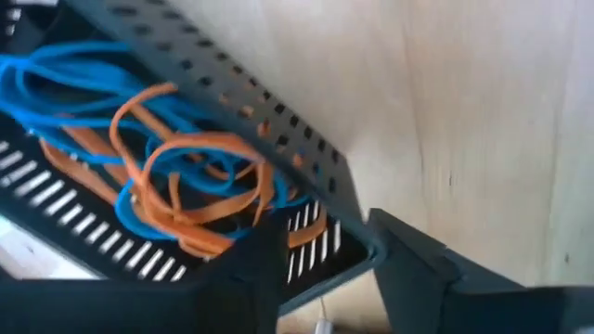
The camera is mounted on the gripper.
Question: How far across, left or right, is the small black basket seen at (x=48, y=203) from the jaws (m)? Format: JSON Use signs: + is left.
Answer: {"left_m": 0.122}

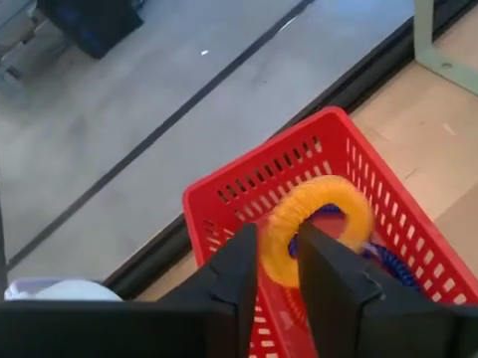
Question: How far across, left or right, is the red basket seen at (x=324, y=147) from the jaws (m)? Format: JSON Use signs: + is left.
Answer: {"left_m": -0.039}

